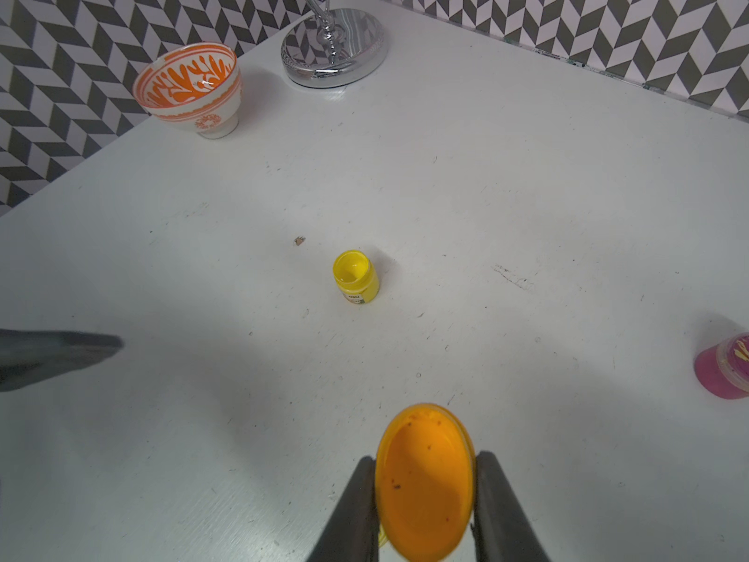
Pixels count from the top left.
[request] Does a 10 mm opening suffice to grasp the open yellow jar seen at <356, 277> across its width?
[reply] No
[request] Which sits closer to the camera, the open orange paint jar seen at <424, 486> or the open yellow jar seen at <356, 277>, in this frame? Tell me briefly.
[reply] The open orange paint jar, I think.
